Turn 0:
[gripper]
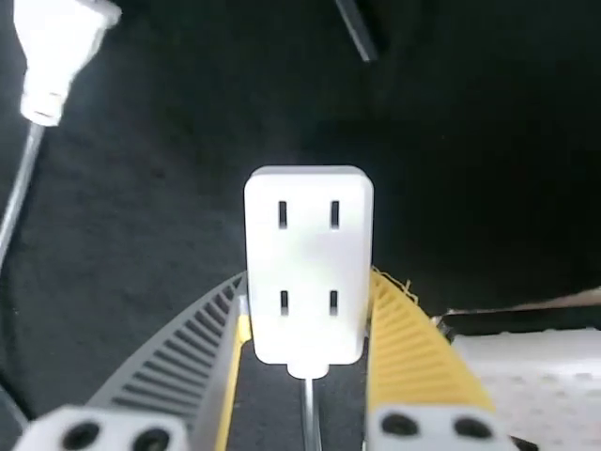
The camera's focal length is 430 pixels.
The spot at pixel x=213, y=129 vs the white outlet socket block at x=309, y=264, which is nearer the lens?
white outlet socket block at x=309, y=264

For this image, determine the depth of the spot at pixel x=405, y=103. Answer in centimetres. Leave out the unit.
12.5

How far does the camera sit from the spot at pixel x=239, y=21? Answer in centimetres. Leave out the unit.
11.8

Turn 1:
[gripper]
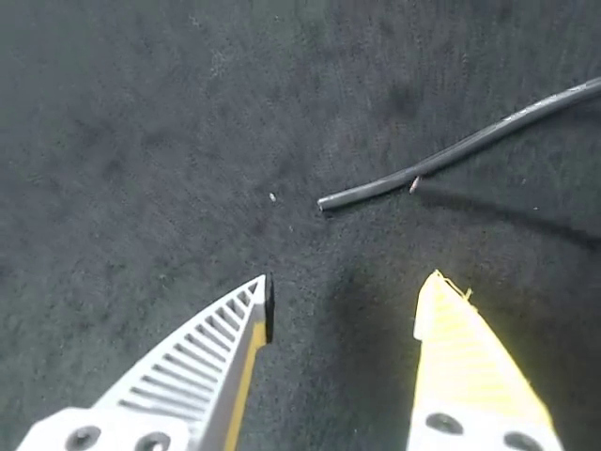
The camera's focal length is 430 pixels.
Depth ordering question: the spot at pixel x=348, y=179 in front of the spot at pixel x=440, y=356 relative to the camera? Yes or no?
No

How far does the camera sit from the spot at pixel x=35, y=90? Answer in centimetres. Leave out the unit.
20.0

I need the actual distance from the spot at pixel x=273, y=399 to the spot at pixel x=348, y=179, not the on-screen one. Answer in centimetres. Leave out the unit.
8.3

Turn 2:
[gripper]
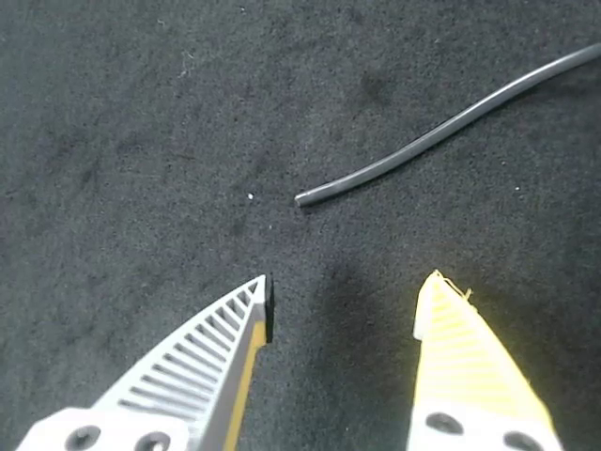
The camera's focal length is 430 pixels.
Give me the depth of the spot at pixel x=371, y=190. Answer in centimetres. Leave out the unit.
15.3

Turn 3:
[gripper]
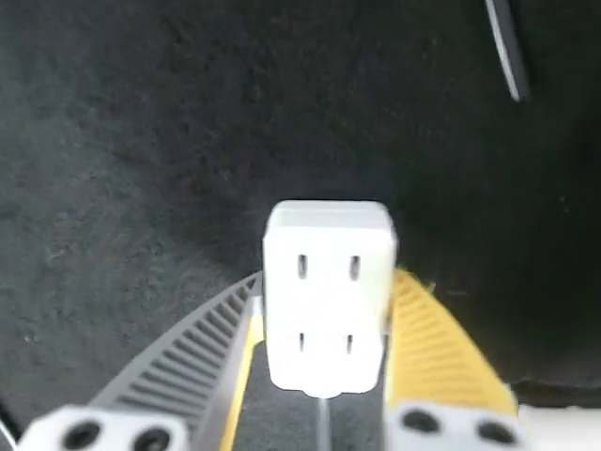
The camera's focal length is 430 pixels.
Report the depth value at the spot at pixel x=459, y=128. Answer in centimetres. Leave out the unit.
10.7

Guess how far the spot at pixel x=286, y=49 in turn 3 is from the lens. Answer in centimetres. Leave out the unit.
10.2

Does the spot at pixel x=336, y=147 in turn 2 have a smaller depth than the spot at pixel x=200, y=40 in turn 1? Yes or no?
Yes

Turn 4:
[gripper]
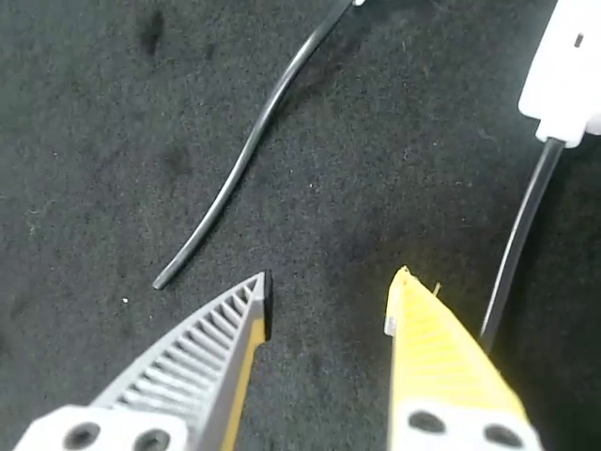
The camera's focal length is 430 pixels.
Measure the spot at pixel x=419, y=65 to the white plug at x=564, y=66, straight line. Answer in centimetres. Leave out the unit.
4.7

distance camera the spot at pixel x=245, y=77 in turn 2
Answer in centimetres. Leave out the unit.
17.3

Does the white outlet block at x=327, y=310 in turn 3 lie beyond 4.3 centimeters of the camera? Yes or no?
Yes

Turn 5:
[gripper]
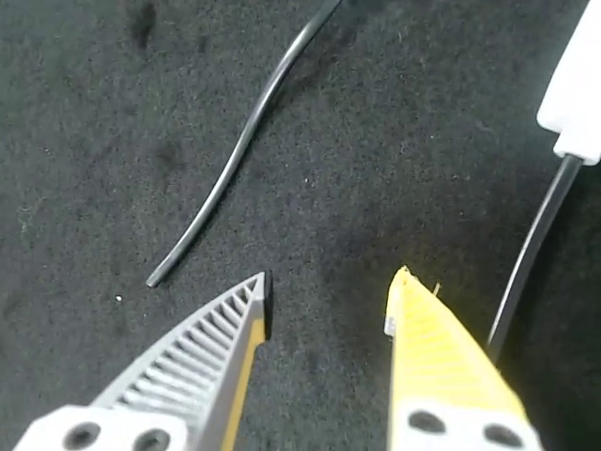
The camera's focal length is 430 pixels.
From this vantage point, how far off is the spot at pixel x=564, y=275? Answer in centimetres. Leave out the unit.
12.9

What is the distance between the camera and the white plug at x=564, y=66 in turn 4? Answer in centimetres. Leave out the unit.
12.3

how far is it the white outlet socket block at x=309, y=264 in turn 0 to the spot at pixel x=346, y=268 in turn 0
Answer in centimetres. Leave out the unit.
0.9

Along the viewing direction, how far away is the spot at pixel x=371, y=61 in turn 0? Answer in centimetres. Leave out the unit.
12.1

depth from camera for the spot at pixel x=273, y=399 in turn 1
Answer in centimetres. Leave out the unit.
15.0

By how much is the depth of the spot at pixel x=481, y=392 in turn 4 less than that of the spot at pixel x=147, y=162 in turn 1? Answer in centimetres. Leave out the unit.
9.8

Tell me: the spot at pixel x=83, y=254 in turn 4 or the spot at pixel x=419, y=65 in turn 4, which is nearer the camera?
spot at pixel x=419, y=65 in turn 4

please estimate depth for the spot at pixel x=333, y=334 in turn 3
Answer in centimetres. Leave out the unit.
11.0

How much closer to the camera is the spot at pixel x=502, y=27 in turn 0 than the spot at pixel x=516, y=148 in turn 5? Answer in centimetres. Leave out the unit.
2.2

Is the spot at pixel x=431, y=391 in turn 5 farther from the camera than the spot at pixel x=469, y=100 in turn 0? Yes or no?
No

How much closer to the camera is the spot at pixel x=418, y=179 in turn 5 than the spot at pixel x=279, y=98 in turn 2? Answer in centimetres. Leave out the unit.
2.2

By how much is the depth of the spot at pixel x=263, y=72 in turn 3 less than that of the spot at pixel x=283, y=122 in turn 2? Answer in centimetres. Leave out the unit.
6.2

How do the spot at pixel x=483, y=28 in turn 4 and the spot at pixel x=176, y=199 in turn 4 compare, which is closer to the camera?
spot at pixel x=483, y=28 in turn 4

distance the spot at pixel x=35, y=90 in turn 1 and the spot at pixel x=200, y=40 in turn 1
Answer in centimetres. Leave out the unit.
8.3

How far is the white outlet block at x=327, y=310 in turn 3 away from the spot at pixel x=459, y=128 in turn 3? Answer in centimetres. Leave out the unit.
5.6

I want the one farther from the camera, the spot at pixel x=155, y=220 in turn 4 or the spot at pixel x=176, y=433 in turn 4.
spot at pixel x=155, y=220 in turn 4

